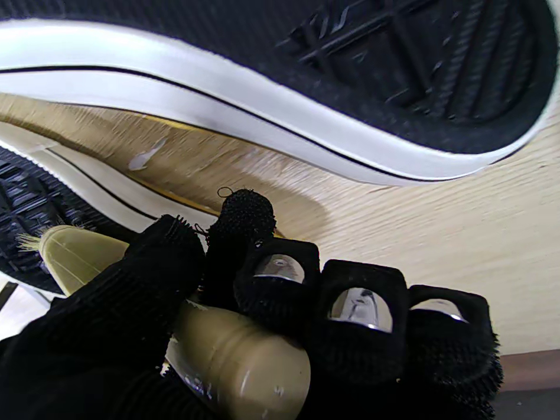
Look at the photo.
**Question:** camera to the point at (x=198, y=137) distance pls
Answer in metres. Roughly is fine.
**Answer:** approx. 0.18m

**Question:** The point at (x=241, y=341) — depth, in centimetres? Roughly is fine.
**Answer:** approx. 7cm

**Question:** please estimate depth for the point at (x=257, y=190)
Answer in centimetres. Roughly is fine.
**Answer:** approx. 20cm

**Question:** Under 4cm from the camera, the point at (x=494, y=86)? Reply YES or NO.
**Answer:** NO

